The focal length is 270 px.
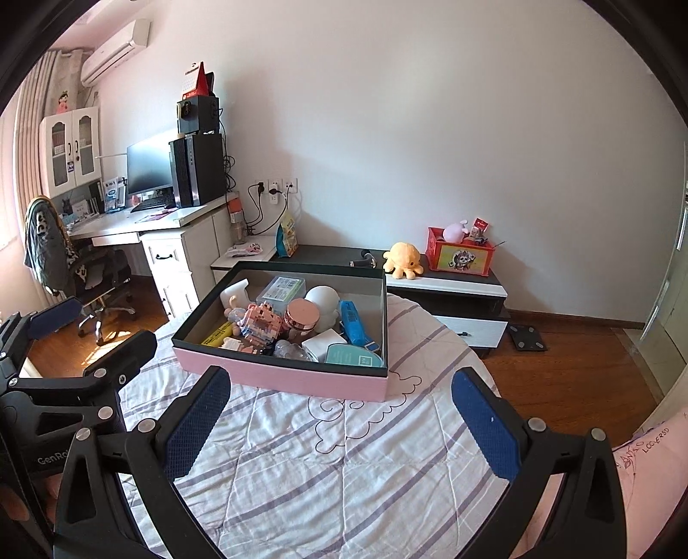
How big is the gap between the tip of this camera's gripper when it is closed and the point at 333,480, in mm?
162

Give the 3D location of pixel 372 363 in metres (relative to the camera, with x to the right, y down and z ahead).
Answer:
(0.038, 0.079, 0.300)

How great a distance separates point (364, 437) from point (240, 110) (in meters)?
1.56

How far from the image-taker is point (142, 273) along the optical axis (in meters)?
1.86

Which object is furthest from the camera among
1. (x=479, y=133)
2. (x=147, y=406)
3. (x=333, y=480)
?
(x=479, y=133)

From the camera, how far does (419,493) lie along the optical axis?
19.0cm

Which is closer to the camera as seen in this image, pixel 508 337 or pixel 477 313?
pixel 477 313

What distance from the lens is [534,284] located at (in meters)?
1.38

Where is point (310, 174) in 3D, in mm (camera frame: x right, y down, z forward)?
(-151, -630, 1288)

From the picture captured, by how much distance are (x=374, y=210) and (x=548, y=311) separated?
4.666ft

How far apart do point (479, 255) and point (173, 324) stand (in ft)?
4.15

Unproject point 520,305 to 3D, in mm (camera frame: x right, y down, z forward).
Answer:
(1217, 76, 1482)

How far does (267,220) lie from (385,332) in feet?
4.24

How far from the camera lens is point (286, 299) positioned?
0.41m

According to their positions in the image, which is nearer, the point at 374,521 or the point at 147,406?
the point at 374,521

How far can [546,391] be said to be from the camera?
1.01 meters

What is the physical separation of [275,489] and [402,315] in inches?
12.63

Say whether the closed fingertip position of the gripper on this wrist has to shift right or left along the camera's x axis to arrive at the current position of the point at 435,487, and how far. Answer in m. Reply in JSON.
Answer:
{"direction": "right", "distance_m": 0.092}

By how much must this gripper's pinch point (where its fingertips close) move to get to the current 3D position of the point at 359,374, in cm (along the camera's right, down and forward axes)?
(2.1, 4.8, 14.2)

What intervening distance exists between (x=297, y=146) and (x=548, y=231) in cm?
153.1

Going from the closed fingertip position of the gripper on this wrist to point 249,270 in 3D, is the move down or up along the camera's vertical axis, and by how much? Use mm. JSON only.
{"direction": "up", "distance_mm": 82}

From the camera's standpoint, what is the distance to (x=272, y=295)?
0.42m

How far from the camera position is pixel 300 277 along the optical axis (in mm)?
480

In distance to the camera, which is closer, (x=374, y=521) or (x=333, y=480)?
(x=374, y=521)

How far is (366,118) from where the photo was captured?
1.10m

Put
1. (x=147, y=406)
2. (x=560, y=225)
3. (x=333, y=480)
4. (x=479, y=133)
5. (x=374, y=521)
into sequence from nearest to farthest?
(x=374, y=521) → (x=333, y=480) → (x=147, y=406) → (x=479, y=133) → (x=560, y=225)

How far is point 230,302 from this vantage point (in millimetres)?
386
